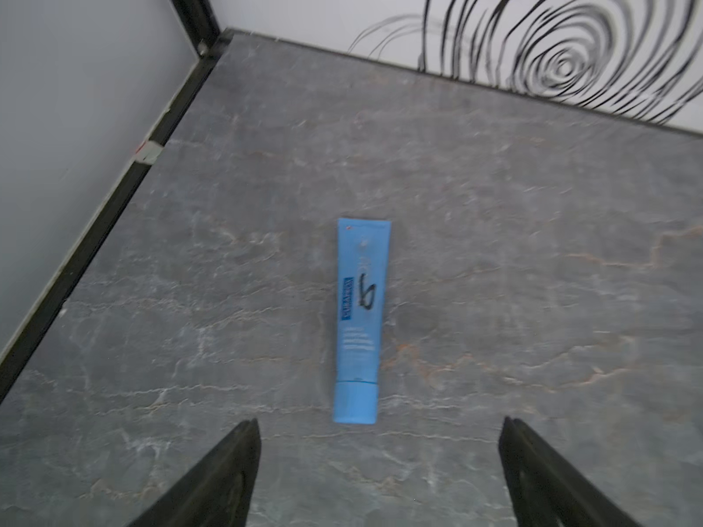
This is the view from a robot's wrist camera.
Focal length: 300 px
Question: Before I do anything, I need to know how wide the blue cap is. No need to be exact.
Answer: 28 mm

Question: Could you tell me how long the blue Curaprox toothpaste tube is in the real world? No need to be exact.
Answer: 146 mm

Question: Would a ruler show the blue Curaprox toothpaste tube as wider than 50 mm? Reply YES or NO.
Answer: NO

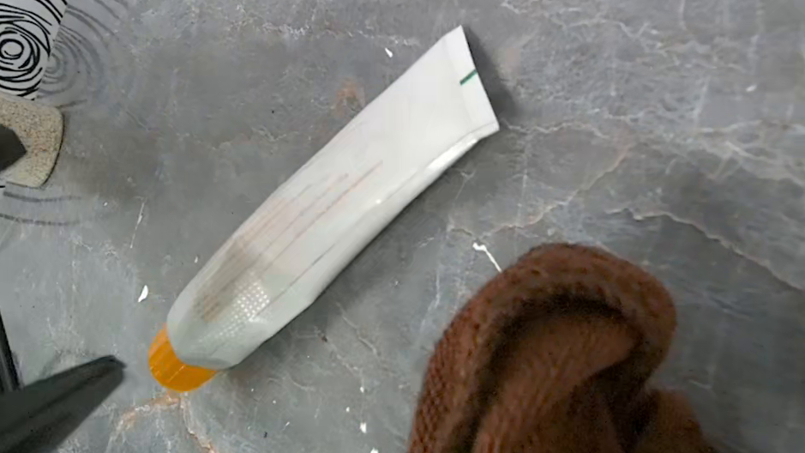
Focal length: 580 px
Question: Before I do anything, I need to know how wide the tube at pixel (420, 125) is. No need to be exact.
Answer: 37 mm

